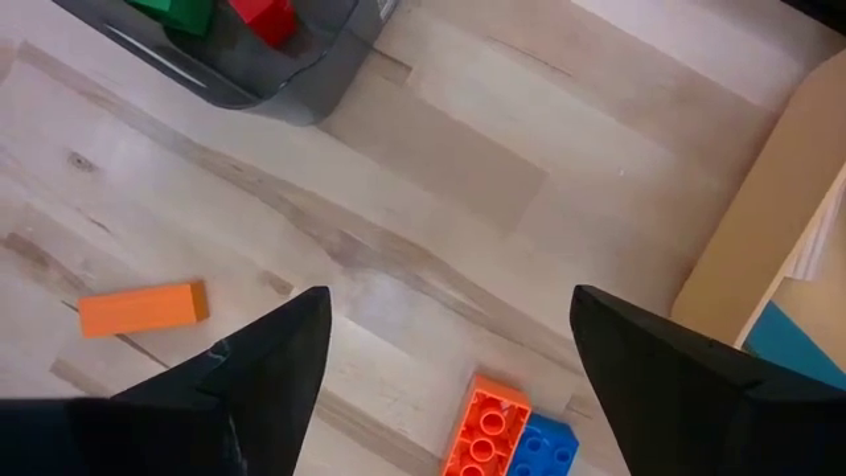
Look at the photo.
lateral offset of the wooden block at <165, 306> from the gripper fingers? A rough figure will do.
left 0.16 m

